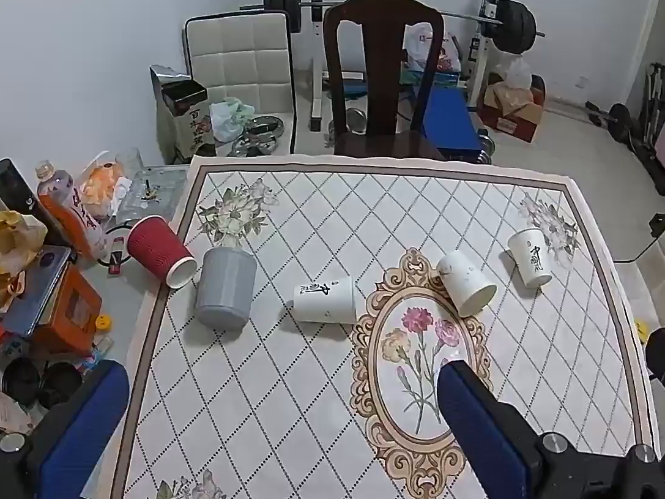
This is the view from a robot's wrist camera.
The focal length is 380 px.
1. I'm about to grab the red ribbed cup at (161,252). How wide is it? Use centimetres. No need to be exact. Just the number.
7
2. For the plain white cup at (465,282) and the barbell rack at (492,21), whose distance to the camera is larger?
barbell rack
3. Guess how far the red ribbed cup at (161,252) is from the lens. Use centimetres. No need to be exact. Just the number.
56
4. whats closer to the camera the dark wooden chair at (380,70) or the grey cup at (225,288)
grey cup
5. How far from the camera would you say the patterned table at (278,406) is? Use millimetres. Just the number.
465
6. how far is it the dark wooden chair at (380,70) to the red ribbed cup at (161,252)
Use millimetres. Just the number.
978
